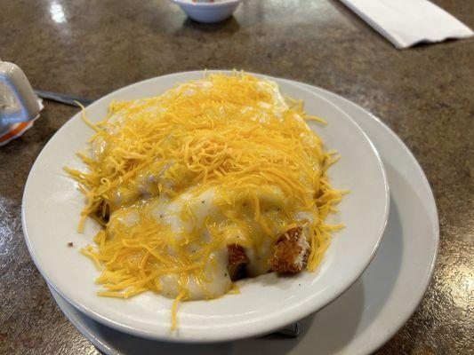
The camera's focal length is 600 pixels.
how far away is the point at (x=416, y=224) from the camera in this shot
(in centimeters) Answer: 39.2cm or so.
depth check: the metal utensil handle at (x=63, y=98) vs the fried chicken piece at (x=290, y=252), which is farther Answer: That would be the metal utensil handle.
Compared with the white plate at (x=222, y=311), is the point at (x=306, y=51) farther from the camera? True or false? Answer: True.
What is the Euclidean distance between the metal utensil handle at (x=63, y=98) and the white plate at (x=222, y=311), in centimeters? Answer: The distance is about 32.1cm.
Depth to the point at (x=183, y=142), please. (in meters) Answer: Its depth is about 0.368m.
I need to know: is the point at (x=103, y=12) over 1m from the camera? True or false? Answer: False.
